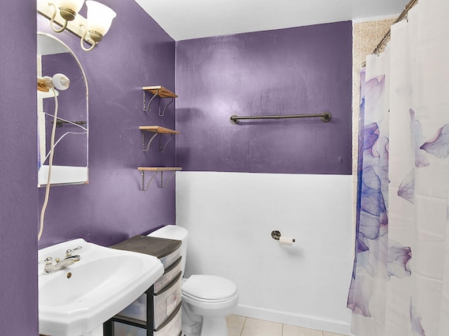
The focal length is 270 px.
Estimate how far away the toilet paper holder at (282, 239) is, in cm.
224.8
